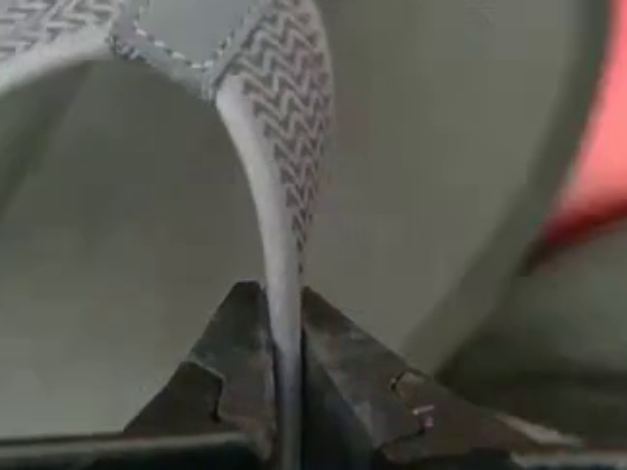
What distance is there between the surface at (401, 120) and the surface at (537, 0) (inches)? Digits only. 1.9
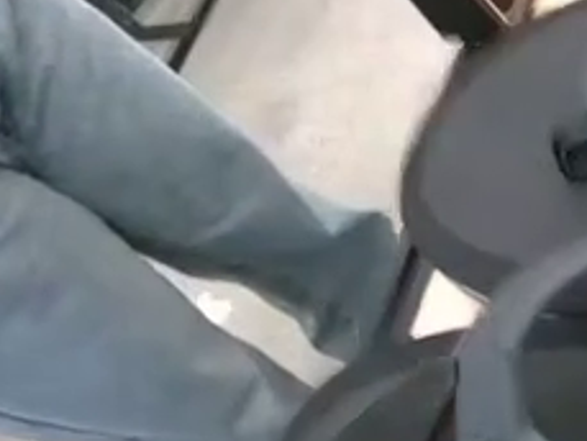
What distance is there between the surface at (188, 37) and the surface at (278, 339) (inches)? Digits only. 37.1
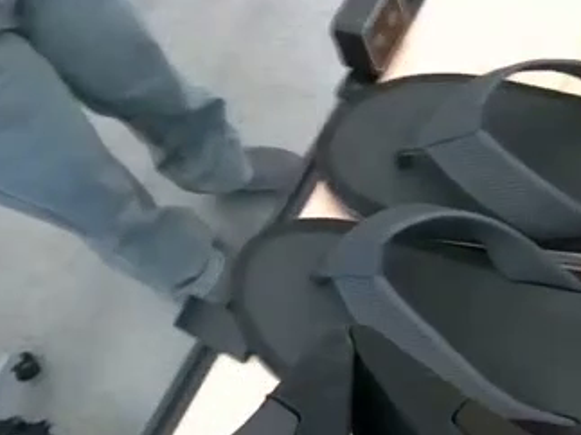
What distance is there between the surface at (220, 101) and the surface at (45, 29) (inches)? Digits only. 15.8
